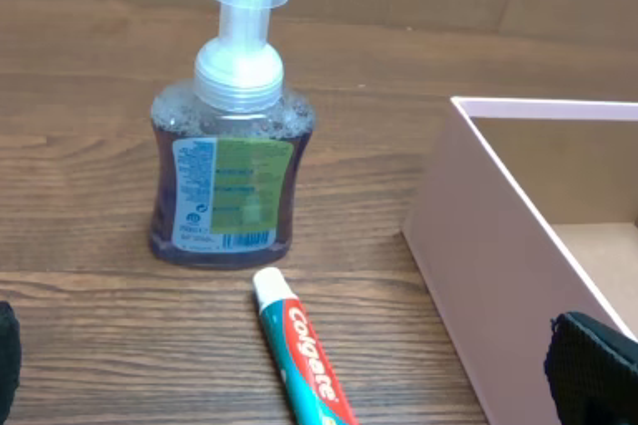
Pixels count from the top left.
what move, relative to the hand itself, reaches the toothpaste tube located at (306, 374)
[metres] A rough figure will do. Answer: 0.01 meters to the right / 0.13 meters down / 0.10 meters forward.
State the lateral offset of the soap bottle located at (228, 155) with respect to the gripper tips. [metres] A rough figure will do. Answer: 0.03 meters to the left.
find the forward offset of the soap bottle located at (228, 155) from the fingertips along the gripper's pointing direction
[metres] A rough figure will do. Answer: ~0.15 meters.
